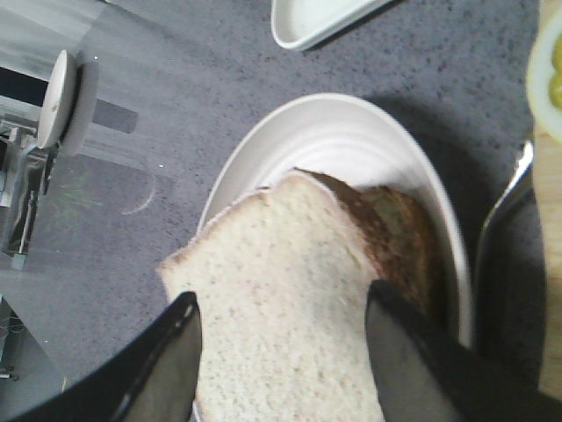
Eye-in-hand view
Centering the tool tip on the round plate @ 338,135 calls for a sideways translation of 1.0 inches right.
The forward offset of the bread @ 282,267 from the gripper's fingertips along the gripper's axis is 1.7 inches.
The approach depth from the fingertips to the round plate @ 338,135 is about 4.3 inches.
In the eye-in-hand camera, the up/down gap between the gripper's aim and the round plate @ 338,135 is 1.1 inches up.
